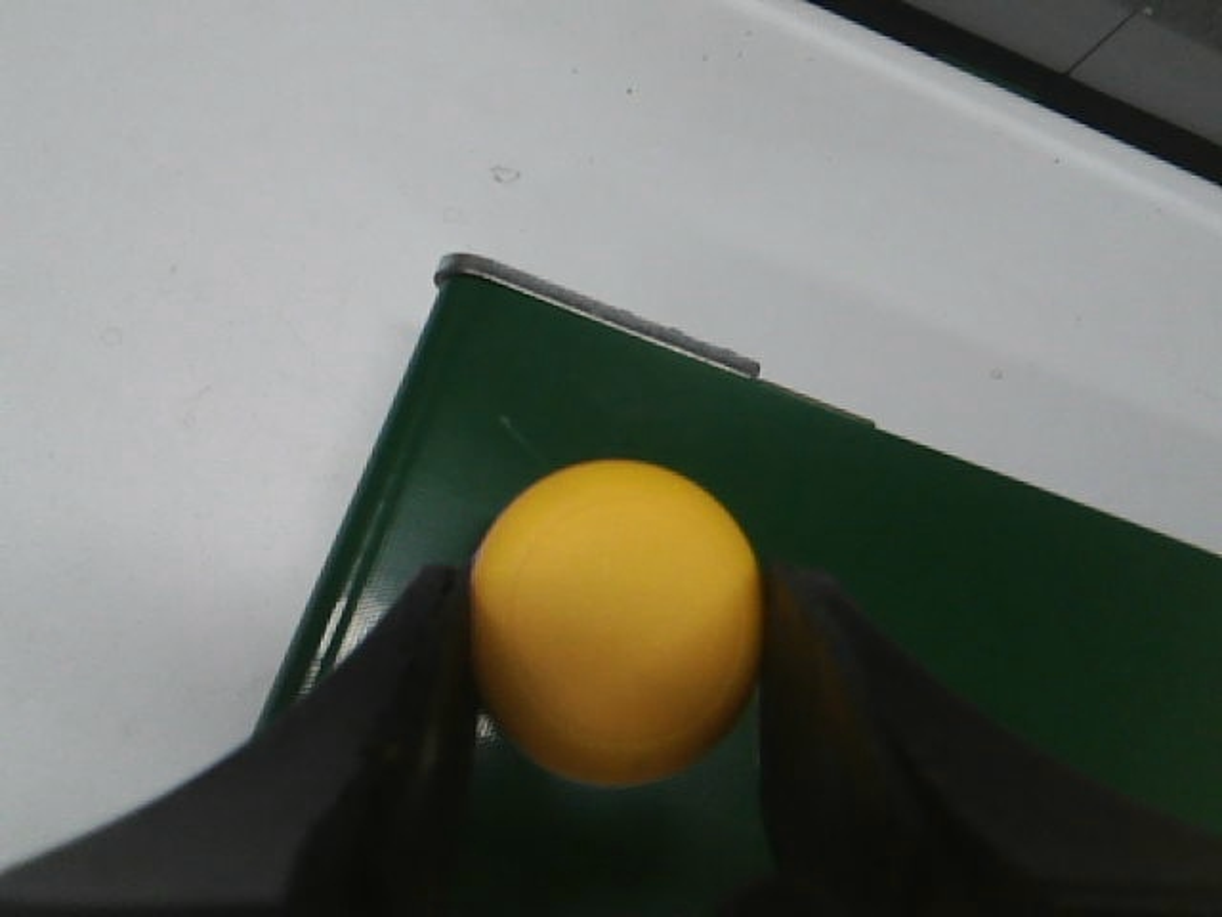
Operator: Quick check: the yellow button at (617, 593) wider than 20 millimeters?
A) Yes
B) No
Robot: A
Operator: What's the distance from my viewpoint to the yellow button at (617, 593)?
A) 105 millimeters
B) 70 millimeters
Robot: A
